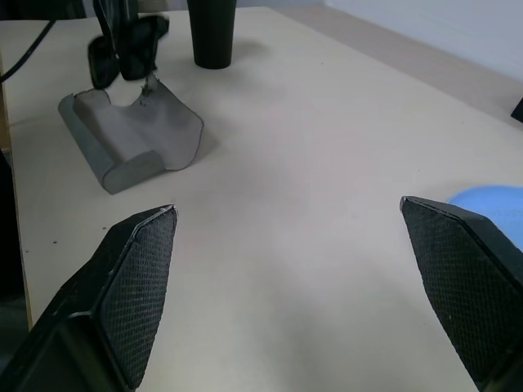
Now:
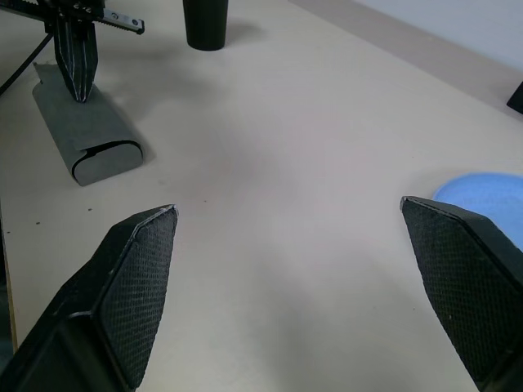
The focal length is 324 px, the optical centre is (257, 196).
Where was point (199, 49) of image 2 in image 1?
[207, 68]
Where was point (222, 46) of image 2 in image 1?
[229, 64]
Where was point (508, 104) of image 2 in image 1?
[513, 115]
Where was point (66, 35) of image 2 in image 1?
moved
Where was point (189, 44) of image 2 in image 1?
[197, 64]
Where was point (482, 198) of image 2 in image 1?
[491, 209]
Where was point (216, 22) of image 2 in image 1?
[222, 40]
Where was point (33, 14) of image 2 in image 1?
moved
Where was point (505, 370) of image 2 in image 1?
on the gripper
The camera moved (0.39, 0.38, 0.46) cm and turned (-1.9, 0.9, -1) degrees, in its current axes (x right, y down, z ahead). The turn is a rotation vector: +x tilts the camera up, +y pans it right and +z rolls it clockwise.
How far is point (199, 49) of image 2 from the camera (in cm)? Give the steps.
Match in image 1: (207, 68)
Lens distortion: small
Without the rotation = (207, 68) rotated by (1.9, -0.9, 1) degrees = (203, 54)
Shift in y = 54 - 49 = 5 px, too small to triangulate
Depth ≈ 50.3 cm
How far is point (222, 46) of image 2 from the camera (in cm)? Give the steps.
Match in image 1: (229, 64)
Lens distortion: small
Without the rotation = (229, 64) rotated by (1.9, -0.9, 1) degrees = (226, 51)
Shift in y = 51 - 46 = 5 px, too small to triangulate
Depth ≈ 52.4 cm
